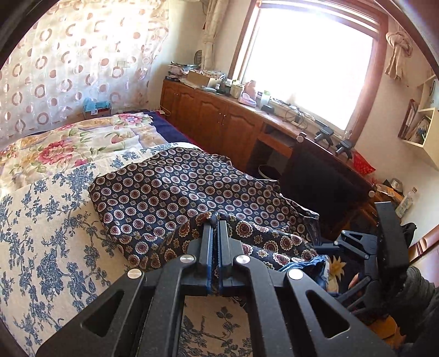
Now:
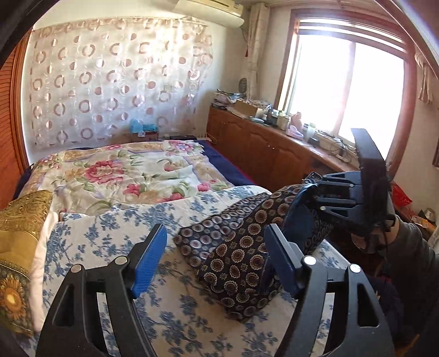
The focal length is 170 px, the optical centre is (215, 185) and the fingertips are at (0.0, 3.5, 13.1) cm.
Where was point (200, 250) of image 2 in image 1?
[109, 197]
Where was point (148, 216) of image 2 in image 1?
[72, 176]
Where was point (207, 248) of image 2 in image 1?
[117, 196]
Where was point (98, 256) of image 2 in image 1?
[28, 217]
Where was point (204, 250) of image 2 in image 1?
[114, 197]
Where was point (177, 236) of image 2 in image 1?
[91, 184]
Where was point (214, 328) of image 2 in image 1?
[112, 281]
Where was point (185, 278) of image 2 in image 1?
[91, 229]
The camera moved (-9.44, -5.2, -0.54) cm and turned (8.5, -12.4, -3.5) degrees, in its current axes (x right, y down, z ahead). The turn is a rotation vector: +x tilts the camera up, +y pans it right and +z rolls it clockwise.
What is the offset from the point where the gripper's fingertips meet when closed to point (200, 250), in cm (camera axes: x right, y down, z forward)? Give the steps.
Same point in image 1: (109, 197)
Lens distortion: too large to triangulate
Estimated depth ≈ 25.2 cm
Right of the camera ≈ -2.4 cm
Down from the camera ≈ 10.2 cm
Offset = (right, down, depth) - fingertips = (-2.4, 10.2, 25.2) - (0.0, 3.5, 13.1) = (-2.4, 6.7, 12.1) cm
Between the fingers? no
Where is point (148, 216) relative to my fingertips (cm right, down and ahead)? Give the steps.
Same point in image 1: (72, 176)
Lens distortion: too large to triangulate
Estimated depth ≈ 30.8 cm
Right of the camera ≈ -12.9 cm
Down from the camera ≈ 6.1 cm
Offset = (right, down, depth) - fingertips = (-12.9, 6.1, 30.8) - (0.0, 3.5, 13.1) = (-12.9, 2.6, 17.7) cm
Between the fingers? no
